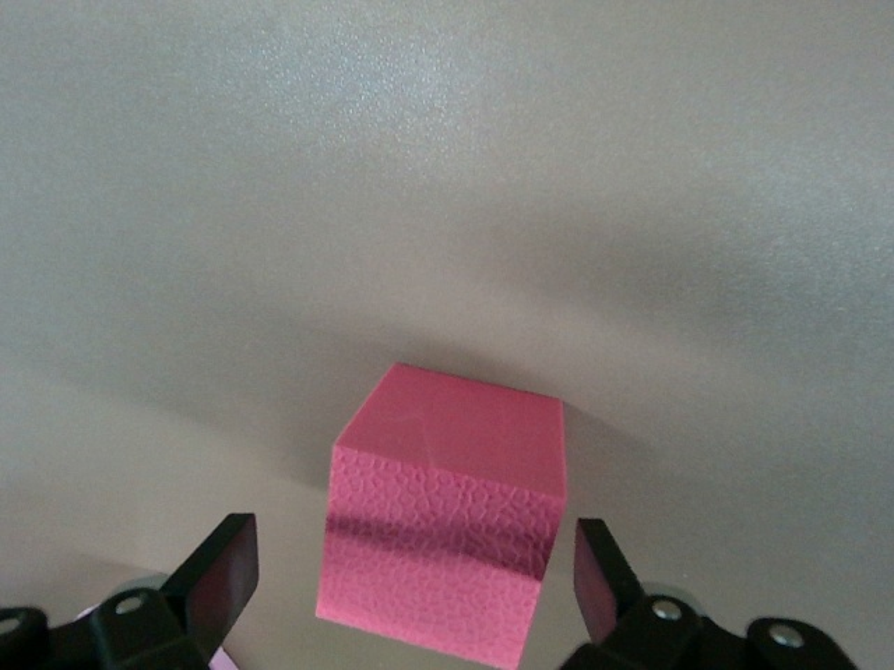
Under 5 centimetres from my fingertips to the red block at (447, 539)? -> Yep.
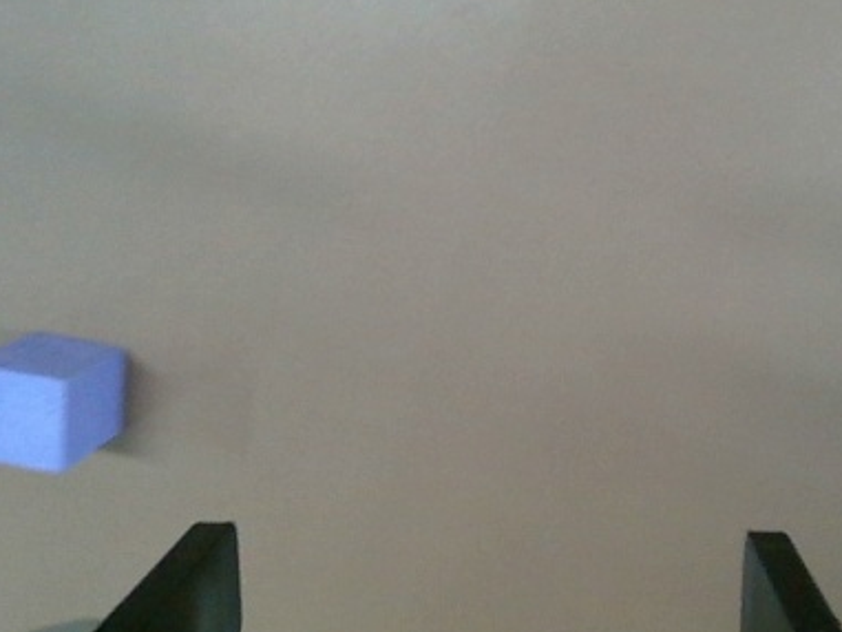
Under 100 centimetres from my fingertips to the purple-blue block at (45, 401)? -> Yep.
